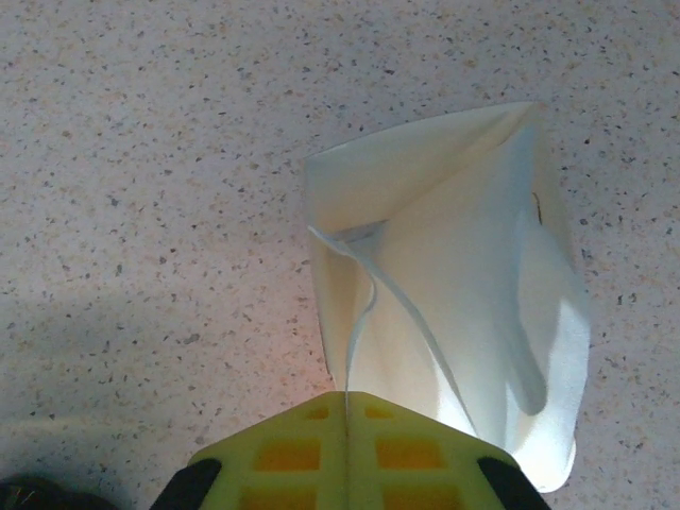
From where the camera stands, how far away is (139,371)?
184 mm

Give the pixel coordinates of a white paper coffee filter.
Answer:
(457, 299)

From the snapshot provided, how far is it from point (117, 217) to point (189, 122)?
5.6cm

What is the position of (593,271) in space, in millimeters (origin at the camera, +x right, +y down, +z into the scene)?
(117, 6, 192)

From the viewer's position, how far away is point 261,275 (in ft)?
0.624

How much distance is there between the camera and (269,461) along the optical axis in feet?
0.228

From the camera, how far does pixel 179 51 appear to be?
0.204 metres

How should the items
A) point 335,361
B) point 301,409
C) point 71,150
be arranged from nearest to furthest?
point 301,409 → point 335,361 → point 71,150

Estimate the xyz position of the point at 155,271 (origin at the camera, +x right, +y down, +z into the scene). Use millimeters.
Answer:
(-85, 6, 190)

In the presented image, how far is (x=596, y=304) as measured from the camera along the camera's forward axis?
191 mm

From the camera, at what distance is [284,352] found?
0.186 metres

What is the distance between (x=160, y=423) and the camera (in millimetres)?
181

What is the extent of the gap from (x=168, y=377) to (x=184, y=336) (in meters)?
0.019

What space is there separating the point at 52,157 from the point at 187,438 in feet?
0.478

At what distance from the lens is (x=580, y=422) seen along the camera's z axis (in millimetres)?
184

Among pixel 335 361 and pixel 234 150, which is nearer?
pixel 335 361

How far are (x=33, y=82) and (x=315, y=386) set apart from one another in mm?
199

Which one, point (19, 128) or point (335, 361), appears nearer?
point (335, 361)
